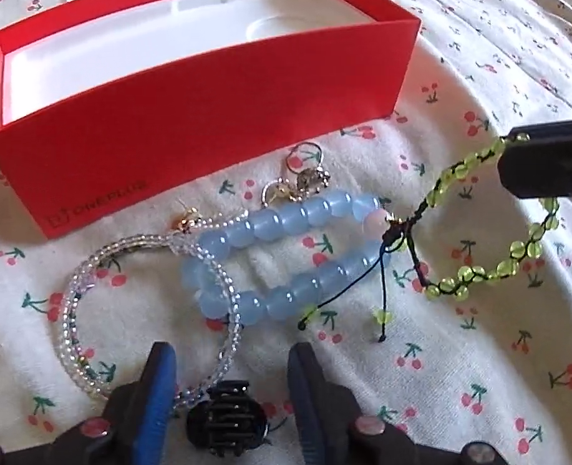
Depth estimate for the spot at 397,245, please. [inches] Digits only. 5.9
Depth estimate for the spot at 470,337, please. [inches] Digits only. 5.3
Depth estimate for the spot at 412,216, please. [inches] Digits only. 6.3
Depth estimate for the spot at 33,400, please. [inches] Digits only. 3.7
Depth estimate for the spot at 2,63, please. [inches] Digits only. 5.0
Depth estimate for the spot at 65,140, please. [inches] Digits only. 4.2
